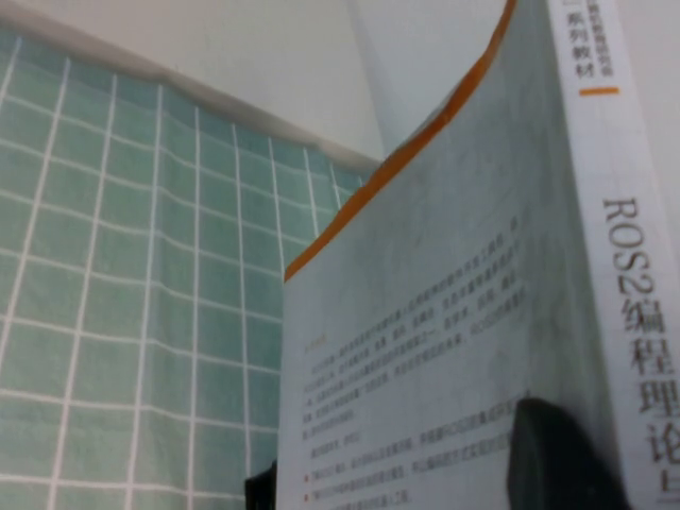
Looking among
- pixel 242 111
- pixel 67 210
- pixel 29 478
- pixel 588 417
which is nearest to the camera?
pixel 588 417

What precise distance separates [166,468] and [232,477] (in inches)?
1.77

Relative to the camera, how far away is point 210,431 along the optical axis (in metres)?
0.421

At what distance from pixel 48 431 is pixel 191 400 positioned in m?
0.094

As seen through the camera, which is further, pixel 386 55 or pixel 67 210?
pixel 386 55

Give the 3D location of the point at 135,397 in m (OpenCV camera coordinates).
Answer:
(-0.120, 0.083, 0.395)

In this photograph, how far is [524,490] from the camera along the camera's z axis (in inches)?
4.08

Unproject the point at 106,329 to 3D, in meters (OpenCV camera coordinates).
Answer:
(-0.142, 0.042, 0.408)

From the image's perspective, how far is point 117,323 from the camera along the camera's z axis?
415mm

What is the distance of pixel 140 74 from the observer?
564mm

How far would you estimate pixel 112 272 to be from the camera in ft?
1.419

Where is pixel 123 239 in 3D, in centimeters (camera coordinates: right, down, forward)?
(-14.6, -1.7, 45.2)

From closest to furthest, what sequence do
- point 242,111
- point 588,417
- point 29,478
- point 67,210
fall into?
point 588,417 → point 29,478 → point 67,210 → point 242,111

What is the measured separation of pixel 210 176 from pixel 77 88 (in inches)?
4.84

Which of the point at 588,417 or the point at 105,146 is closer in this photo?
the point at 588,417

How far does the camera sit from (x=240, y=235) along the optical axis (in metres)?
0.521

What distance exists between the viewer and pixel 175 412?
0.411 metres

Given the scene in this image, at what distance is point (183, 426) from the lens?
410 mm

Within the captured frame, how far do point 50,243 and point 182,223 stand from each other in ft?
0.333

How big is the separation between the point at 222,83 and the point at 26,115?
7.08 inches

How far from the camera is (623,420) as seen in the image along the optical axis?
3.80 inches

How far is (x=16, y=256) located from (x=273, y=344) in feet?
0.611

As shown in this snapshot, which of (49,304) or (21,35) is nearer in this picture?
(49,304)
